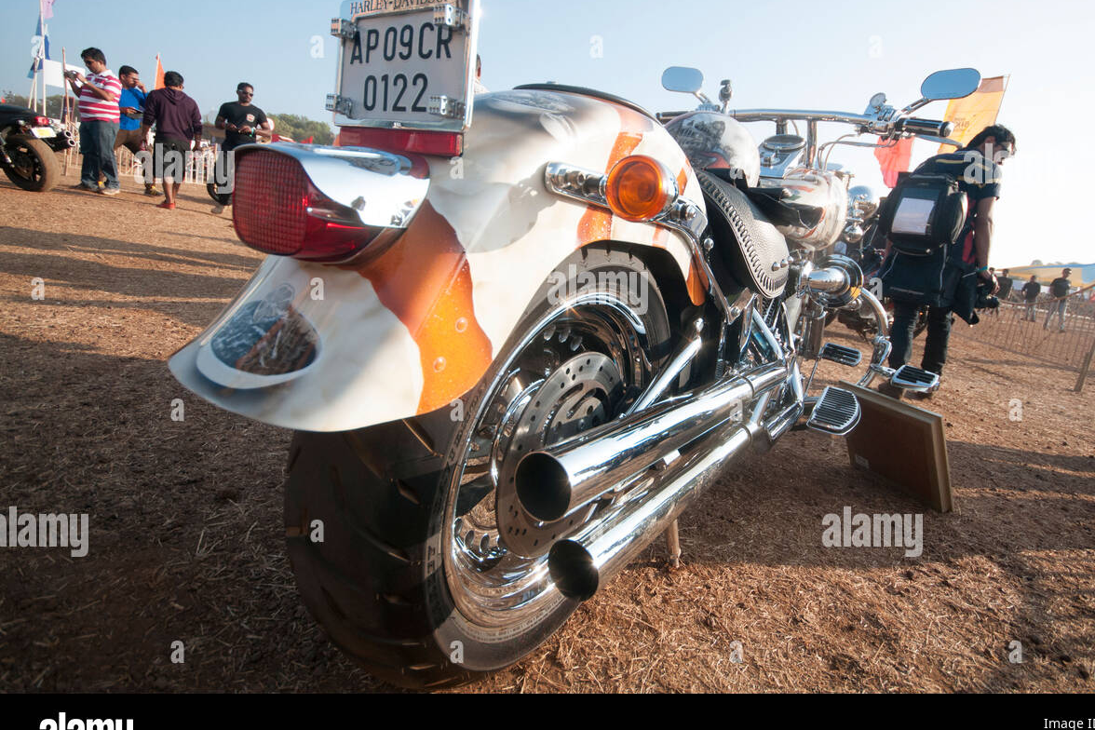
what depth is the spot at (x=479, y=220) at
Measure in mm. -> approximately 877 millimetres
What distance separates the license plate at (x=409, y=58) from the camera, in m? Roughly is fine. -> approximately 0.95 metres
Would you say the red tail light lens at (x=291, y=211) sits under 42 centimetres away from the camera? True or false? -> false
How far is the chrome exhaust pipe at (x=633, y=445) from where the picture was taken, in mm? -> approximately 1001 millimetres
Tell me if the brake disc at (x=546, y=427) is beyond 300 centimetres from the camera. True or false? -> false
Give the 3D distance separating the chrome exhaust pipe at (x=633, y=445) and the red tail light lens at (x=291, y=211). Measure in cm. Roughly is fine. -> approximately 53 centimetres
